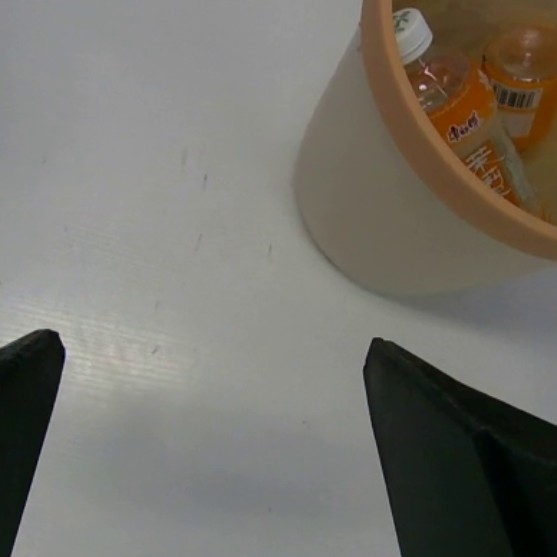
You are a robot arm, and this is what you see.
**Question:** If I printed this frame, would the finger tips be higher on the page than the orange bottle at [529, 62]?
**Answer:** no

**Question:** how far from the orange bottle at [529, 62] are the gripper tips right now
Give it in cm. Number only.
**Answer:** 37.6

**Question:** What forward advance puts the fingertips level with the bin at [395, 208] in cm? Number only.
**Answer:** 16.5

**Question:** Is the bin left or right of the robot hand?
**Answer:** right

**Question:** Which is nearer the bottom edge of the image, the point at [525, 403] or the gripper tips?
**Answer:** the point at [525, 403]

